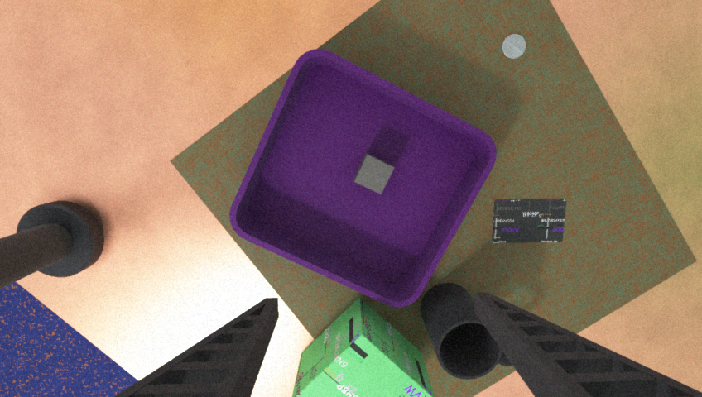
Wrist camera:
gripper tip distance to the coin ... 38.5 centimetres.
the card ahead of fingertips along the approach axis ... 31.2 centimetres.
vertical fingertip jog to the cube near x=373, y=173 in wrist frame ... Up by 2.6 centimetres.
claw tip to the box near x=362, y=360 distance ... 28.7 centimetres.
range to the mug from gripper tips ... 36.1 centimetres.
